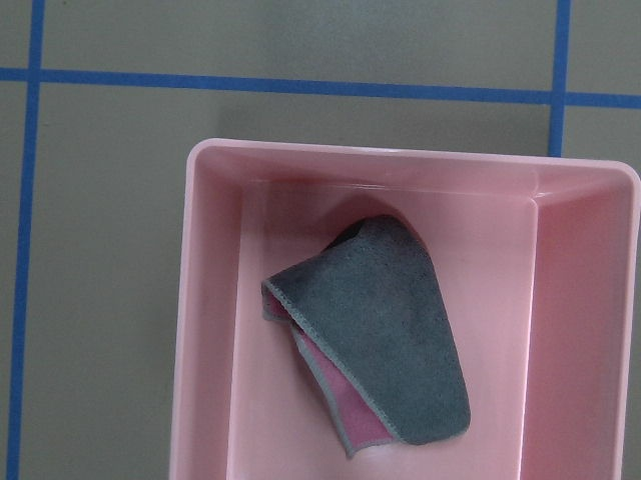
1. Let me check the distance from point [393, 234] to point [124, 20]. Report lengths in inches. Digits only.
10.5
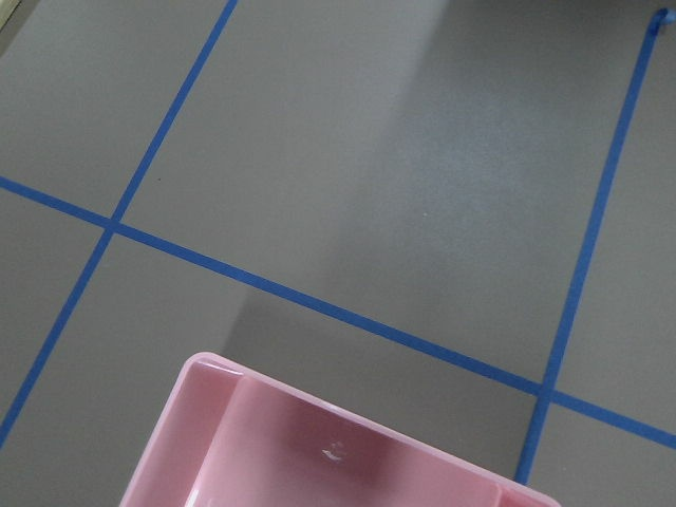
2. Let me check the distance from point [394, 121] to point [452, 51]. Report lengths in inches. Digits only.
3.7
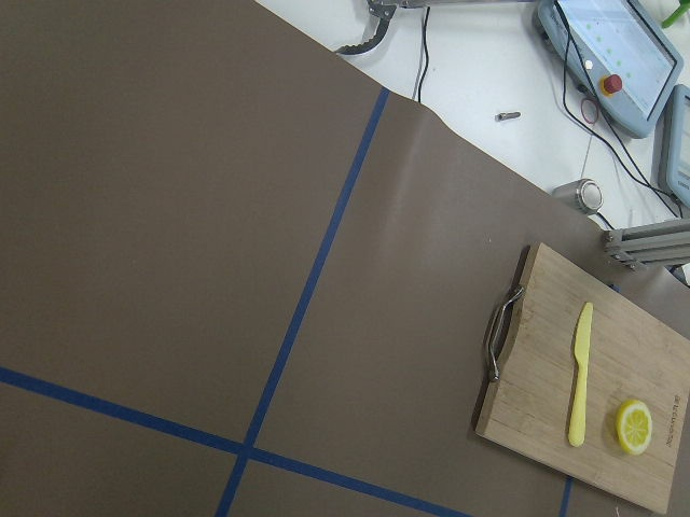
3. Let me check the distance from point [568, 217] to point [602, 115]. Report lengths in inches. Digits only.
12.8
